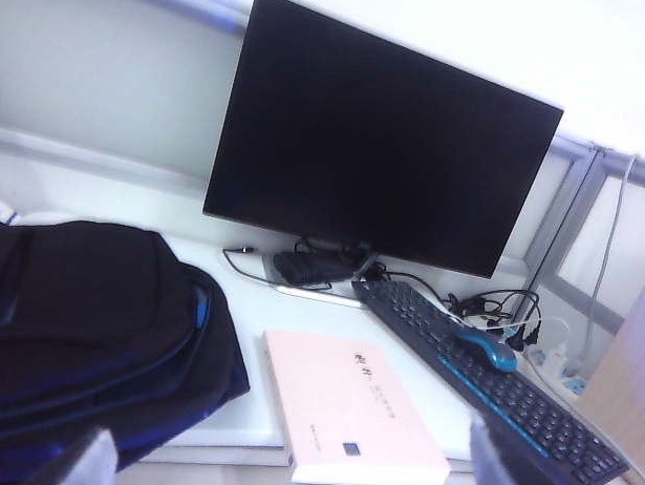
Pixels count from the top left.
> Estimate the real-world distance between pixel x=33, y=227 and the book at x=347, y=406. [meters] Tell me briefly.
Straight line: 0.372 m.
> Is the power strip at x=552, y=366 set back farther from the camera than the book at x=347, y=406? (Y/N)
Y
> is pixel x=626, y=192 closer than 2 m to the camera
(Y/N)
Y
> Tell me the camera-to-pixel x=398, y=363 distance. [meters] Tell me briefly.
That's 0.661 m.
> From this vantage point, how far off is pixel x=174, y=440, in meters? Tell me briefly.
I'd say 0.434 m.
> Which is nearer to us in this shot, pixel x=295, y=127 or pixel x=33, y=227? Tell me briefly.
The nearer one is pixel x=33, y=227.
